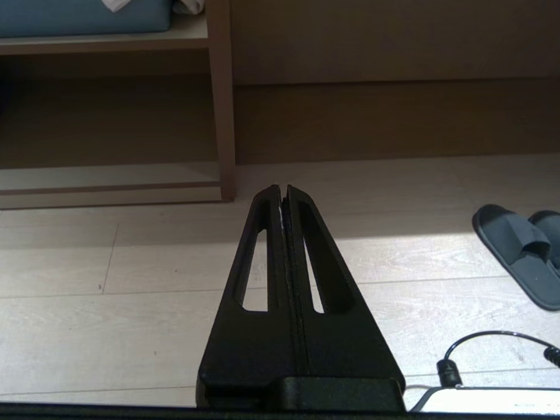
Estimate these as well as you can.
Operator: Which is more close to camera, pixel <233, 214> or pixel <255, 148>?
Robot: Pixel <233, 214>.
Operator: Please verify whether the lens is less than 50 centimetres from pixel <49, 105>. Return a boolean.
Robot: False
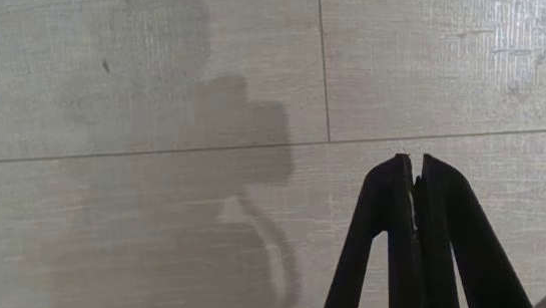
Operator: Please verify whether the lens is less than 65 centimetres from pixel <472, 138>. Return a boolean.
Robot: True
